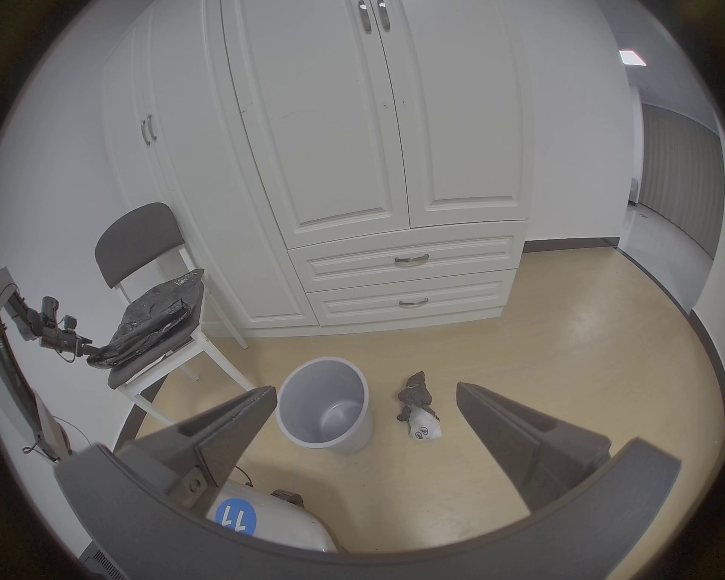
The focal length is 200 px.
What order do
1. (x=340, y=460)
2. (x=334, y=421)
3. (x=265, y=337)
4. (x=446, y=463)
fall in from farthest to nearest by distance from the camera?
(x=265, y=337)
(x=334, y=421)
(x=340, y=460)
(x=446, y=463)

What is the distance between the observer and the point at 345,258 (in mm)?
632

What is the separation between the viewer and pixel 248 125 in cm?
38.5

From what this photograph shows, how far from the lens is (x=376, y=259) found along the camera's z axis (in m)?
0.628

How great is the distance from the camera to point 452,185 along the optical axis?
0.470 metres

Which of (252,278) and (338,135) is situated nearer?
(338,135)

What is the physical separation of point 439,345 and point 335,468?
571 millimetres

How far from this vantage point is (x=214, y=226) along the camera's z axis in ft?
1.879

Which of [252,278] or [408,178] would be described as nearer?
[408,178]

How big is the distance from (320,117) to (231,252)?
1.786 ft

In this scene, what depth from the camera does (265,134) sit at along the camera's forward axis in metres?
0.406

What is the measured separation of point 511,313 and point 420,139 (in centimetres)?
81.0

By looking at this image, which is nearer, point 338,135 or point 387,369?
point 338,135

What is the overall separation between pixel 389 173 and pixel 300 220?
292mm

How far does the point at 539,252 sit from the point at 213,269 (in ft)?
6.368

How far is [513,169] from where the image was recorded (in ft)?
1.353

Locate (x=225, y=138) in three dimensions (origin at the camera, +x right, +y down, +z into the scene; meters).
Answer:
(-0.396, -0.441, 0.399)

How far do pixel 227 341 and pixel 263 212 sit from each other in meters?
0.840

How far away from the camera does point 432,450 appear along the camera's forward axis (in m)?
0.446

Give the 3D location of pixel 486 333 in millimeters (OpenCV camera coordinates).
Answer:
(521, 179, 724)

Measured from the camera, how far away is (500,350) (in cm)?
64.6

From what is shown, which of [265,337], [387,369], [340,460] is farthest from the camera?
[265,337]

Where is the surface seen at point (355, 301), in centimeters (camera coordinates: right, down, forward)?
(-2.7, 4.2, 74.6)
